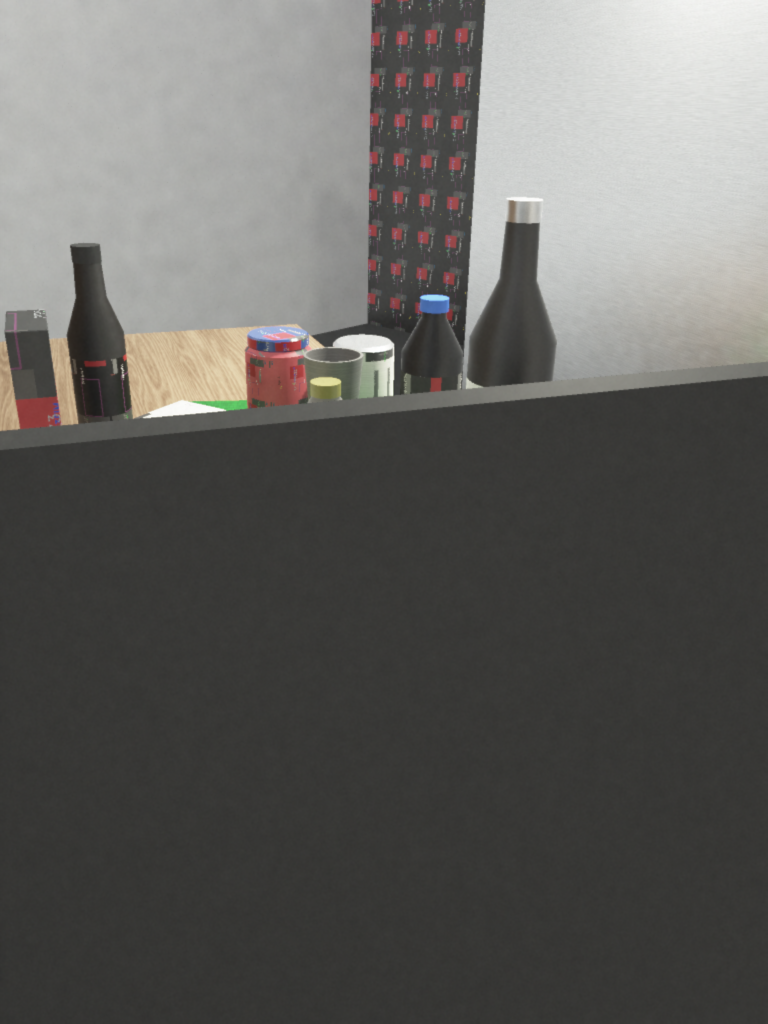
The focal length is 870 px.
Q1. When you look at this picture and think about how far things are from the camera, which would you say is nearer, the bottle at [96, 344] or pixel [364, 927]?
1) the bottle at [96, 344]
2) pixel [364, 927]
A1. 2)

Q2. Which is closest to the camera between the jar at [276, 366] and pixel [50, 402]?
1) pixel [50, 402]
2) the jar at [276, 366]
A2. 1)

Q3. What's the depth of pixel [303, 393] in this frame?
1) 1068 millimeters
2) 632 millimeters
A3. 1)

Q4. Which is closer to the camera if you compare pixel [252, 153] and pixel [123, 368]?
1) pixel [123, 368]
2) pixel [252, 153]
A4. 1)

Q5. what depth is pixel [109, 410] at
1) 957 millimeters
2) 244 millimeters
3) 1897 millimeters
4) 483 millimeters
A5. 1)

